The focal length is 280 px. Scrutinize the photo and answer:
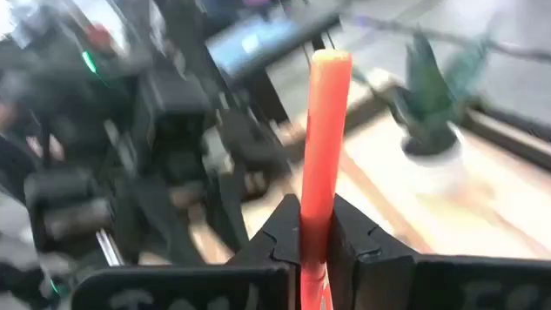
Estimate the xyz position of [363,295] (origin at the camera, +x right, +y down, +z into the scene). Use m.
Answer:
(0.019, 0.031, 0.062)

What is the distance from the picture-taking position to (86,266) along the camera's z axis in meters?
0.188

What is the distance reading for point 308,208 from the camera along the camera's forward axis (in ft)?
0.275

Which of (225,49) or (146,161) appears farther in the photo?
(225,49)

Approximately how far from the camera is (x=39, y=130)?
0.206 metres

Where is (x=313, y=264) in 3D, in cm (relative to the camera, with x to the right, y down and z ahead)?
(1.2, 3.4, 8.8)

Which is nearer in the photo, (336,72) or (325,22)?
(336,72)

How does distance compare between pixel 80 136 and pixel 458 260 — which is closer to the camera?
pixel 458 260

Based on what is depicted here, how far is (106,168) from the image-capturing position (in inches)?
7.97

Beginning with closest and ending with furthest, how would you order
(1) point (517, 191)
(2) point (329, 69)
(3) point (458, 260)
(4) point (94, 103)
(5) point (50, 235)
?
(3) point (458, 260)
(2) point (329, 69)
(5) point (50, 235)
(4) point (94, 103)
(1) point (517, 191)

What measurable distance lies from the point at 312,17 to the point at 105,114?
2.865 ft

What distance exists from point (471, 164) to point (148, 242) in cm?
49.5

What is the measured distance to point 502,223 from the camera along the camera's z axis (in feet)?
1.245

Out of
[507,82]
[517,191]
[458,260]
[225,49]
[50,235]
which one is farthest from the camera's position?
[507,82]

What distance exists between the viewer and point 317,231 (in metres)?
0.085

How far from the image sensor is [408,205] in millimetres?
460

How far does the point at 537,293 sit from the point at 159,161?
21.2 centimetres

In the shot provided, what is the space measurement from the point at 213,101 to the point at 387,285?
18.8cm

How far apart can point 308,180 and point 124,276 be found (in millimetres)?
55

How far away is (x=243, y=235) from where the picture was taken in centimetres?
19.5

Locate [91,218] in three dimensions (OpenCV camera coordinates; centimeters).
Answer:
(-12.0, 4.1, 18.3)

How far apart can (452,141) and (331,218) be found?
0.421m

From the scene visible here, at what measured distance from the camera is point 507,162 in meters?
0.437
